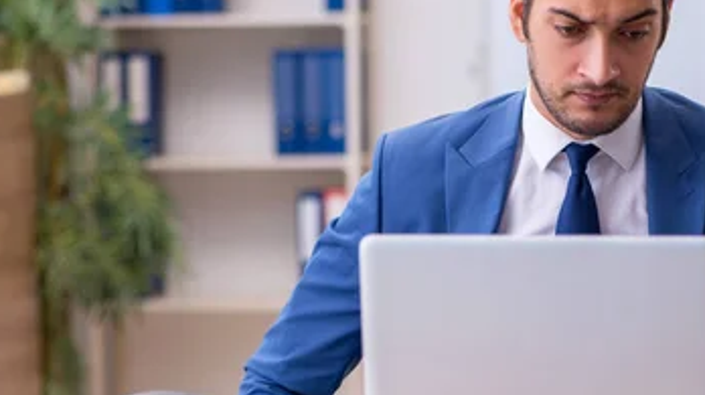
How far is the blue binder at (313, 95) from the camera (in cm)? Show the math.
Opposite edges: (312, 49), (312, 153)
True size ≈ 32.0 cm
Size in pixels = 153 - 49 = 104 px
Focal length ≈ 1930 px
Distance from the camera = focal length * true size / size in pixels = 1930 * 32.0 / 104 = 593.8 cm
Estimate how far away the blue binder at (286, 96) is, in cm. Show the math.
Opposite edges: (285, 49), (287, 154)
True size ≈ 32.5 cm
Size in pixels = sqrt((287 - 285)^2 + (154 - 49)^2) = 105 px
Distance from the camera = focal length * true size / size in pixels = 1930 * 32.5 / 105 = 597.4 cm
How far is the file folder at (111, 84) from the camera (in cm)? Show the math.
Opposite edges: (113, 51), (113, 109)
True size ≈ 18.1 cm
Size in pixels = 109 - 51 = 58 px
Distance from the camera = focal length * true size / size in pixels = 1930 * 18.1 / 58 = 602.3 cm
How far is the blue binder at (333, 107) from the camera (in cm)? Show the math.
Opposite edges: (332, 49), (334, 153)
True size ≈ 32.2 cm
Size in pixels = sqrt((334 - 332)^2 + (153 - 49)^2) = 104 px
Distance from the camera = focal length * true size / size in pixels = 1930 * 32.2 / 104 = 597.6 cm
